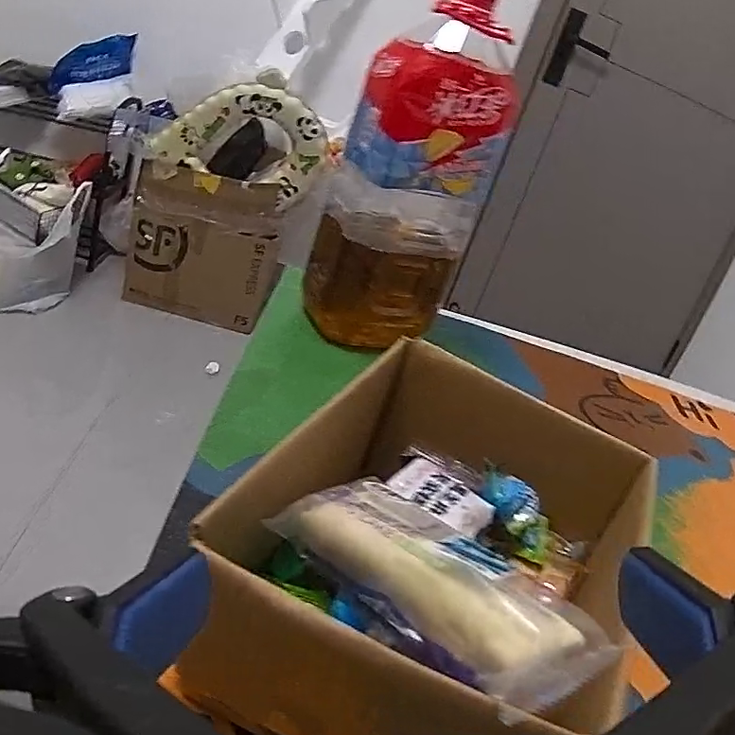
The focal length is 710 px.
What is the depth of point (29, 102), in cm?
169.4
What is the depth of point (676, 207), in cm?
200.0
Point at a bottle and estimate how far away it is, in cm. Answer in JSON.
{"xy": [430, 131], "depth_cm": 47.3}
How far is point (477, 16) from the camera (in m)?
0.452
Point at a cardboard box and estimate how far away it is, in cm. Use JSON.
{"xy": [204, 254], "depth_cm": 174.0}
